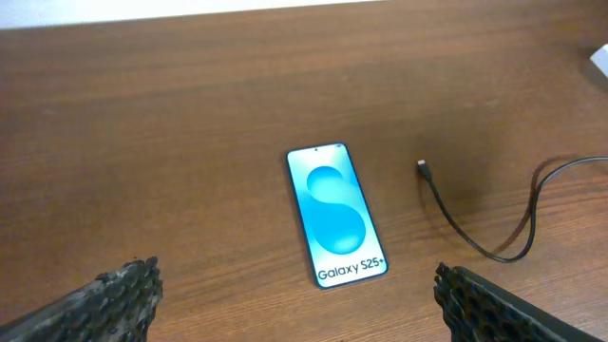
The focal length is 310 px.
To fit around the phone, the fingers should spread 0.07 m.
End to end, the phone spans about 0.16 m.
The distance between the lens and the phone is 0.32 m.
